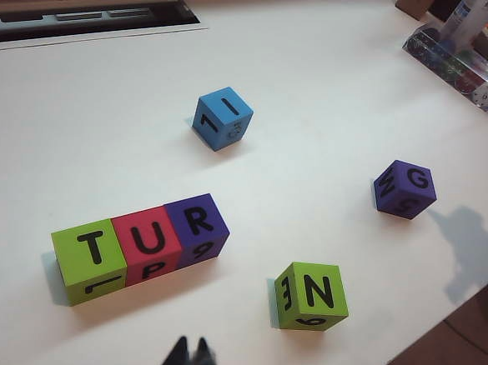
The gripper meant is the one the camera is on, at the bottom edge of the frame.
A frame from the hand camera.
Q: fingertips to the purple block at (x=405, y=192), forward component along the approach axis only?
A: 35.4 centimetres
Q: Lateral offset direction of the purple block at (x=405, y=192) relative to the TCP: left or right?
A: right
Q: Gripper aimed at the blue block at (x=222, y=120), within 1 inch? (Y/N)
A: N
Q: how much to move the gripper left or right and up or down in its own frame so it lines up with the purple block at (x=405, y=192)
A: right 22.5 centimetres; down 13.9 centimetres
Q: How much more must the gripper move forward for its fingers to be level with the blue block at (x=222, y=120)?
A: 38.0 centimetres
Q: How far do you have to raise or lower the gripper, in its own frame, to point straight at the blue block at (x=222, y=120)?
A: down 5.6 centimetres
